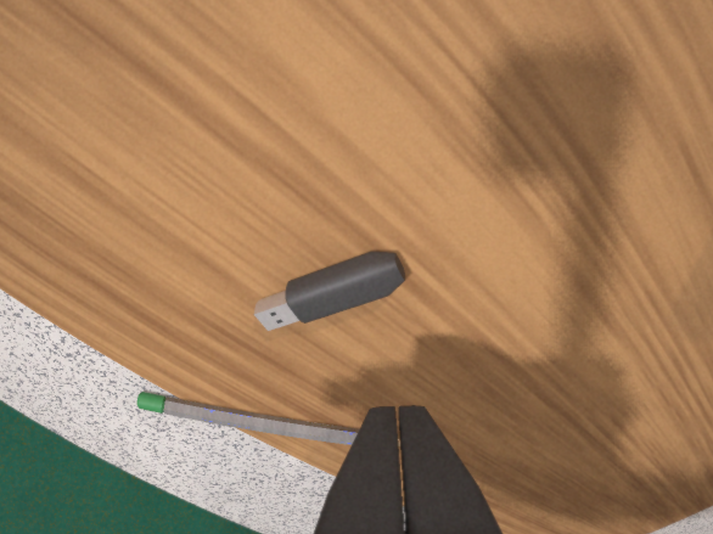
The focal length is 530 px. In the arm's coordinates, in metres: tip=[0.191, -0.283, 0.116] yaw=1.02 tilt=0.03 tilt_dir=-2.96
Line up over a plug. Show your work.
Plug: pixel (332, 290)
Going straight down, the gripper lands at: (389, 286)
Offset right in the picture ≈ -0.017 m
Offset up in the picture ≈ 0.008 m
Picture right, in the arm's axes = (cos(yaw), sin(yaw)) = (cos(1.02), sin(1.02)) = (0.523, 0.852)
Picture up, in the arm's axes = (-sin(yaw), cos(yaw)) = (-0.852, 0.523)
Move = offset right × picture right + offset up × picture up = -0.017 × (0.523, 0.852) + 0.008 × (-0.852, 0.523) = (-0.016, -0.010) m
Target = tip + move = (0.191, -0.283) + (-0.016, -0.010) = (0.175, -0.293) m
Distance to move = √((-0.016)² + (-0.010)²) = 0.019 m
Lined up before moving (within 0.02 m)? 0.019 < 0.02, so yes
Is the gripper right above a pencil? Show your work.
Pencil: pixel (246, 420)
Going straight down, the gripper lands at: (389, 286)
Offset right in the picture ≈ -0.055 m
Offset up in the picture ≈ -0.067 m
Picture right, in the arm's axes = (cos(yaw), sin(yaw)) = (cos(1.02), sin(1.02)) = (0.523, 0.852)
Picture up, in the arm's axes = (-sin(yaw), cos(yaw)) = (-0.852, 0.523)
Move = offset right × picture right + offset up × picture up = -0.055 × (0.523, 0.852) + (-0.067) × (-0.852, 0.523) = (0.028, -0.082) m
Target = tip + move = (0.191, -0.283) + (0.028, -0.082) = (0.219, -0.365) m
Distance to move = √(0.028² + (-0.082)²) = 0.087 m
Lined up (within 0.02 m)? 0.087 ≥ 0.02, so no
